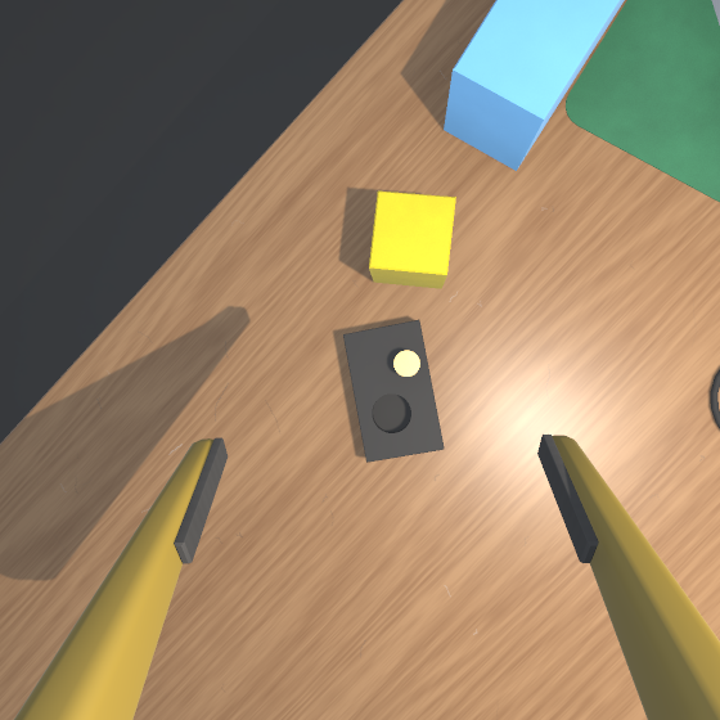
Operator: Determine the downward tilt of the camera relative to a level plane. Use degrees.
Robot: 84
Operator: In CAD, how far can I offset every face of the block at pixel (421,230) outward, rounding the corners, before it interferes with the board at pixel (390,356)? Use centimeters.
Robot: 2.4
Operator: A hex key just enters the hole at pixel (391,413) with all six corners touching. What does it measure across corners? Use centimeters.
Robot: 2.5
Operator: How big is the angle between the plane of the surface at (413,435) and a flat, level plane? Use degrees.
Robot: 0
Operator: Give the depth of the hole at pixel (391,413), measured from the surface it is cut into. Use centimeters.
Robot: 0.9
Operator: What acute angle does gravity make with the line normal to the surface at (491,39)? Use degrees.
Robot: 0
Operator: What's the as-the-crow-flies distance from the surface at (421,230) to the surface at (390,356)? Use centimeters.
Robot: 7.9
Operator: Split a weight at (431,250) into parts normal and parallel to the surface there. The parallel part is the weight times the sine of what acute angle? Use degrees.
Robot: 0
